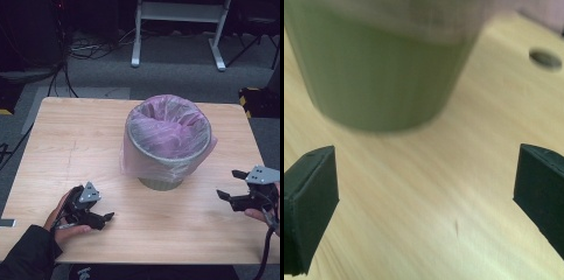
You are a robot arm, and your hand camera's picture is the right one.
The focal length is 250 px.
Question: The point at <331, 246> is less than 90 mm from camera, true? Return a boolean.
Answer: false

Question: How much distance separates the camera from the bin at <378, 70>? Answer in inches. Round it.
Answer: 7 in

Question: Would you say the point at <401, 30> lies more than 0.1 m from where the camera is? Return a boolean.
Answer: true

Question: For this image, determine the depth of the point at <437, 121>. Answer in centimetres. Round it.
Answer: 27 cm

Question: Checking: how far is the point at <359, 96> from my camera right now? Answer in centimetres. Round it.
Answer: 20 cm

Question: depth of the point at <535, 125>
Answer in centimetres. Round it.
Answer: 29 cm

